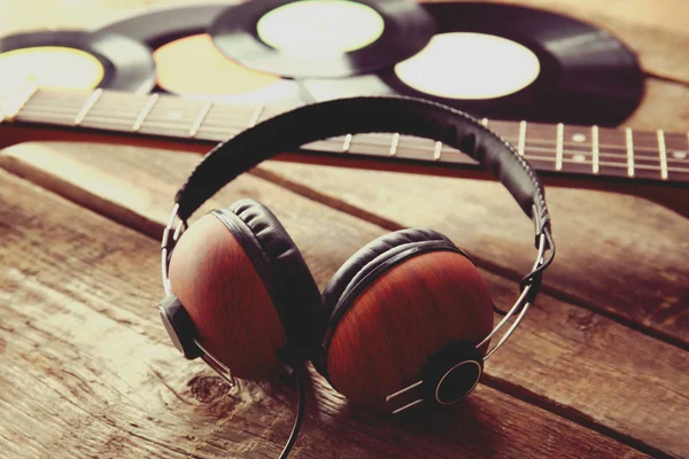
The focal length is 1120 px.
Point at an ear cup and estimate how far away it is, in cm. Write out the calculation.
Location: (400, 312)
Opposite edges: (328, 379), (462, 253)
Apparent span = √((462 - 328)² + (379 - 253)²) = 184 px
Real span ≈ 8.0 cm
Distance from the camera = focal length × real span / apparent span = 1120 × 8.0 / 184 = 48.7 cm
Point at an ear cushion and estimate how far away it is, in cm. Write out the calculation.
Location: (277, 267)
Opposite edges: (241, 200), (314, 342)
Apparent span = √((314 - 241)² + (342 - 200)²) = 160 px
Real span ≈ 7.1 cm
Distance from the camera = focal length × real span / apparent span = 1120 × 7.1 / 160 = 49.7 cm
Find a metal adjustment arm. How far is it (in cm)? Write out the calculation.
Location: (165, 255)
Opposite edges: (170, 214), (230, 386)
Apparent span = √((230 - 170)² + (386 - 214)²) = 182 px
Real span ≈ 8.8 cm
Distance from the camera = focal length × real span / apparent span = 1120 × 8.8 / 182 = 54.2 cm
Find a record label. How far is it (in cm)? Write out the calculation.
Location: (472, 77)
Opposite edges: (395, 69), (540, 64)
Apparent span = √((540 - 395)² + (69 - 64)²) = 145 px
Real span ≈ 10.5 cm
Distance from the camera = focal length × real span / apparent span = 1120 × 10.5 / 145 = 81.1 cm
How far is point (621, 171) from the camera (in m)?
0.629
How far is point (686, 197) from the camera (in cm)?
62.7
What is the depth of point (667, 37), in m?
0.872
